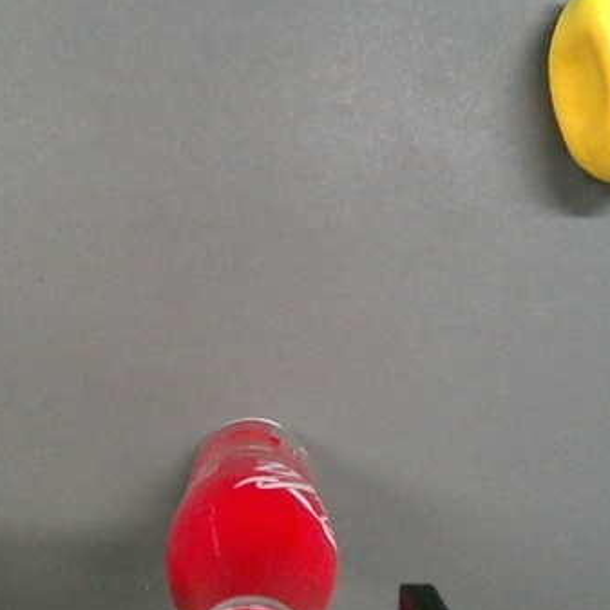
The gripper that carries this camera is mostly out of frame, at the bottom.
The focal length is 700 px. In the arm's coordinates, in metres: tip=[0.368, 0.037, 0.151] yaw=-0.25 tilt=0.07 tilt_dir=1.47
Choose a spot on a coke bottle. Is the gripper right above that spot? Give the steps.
Coke bottle: at (254, 583)
Going straight down, the gripper lands at: (196, 542)
Error right in the image ≈ 0.015 m
Error up in the image ≈ -0.006 m
Image right, in the arm's axes = (cos(yaw), sin(yaw)) = (cos(-0.25), sin(-0.25)) = (0.969, -0.247)
Image up, in the arm's axes = (-sin(yaw), cos(yaw)) = (0.247, 0.969)
Move = error right * image right + error up * image up = 0.015 * (0.969, -0.247) + (-0.006) * (0.247, 0.969) = (0.013, -0.010) m
Target = tip + move = (0.368, 0.037) + (0.013, -0.010) = (0.381, 0.027) m
Distance to move = sqrt(0.013^2 + (-0.010)^2) = 0.016 m
Lined up (within 0.02 m)? 0.016 < 0.02, so yes
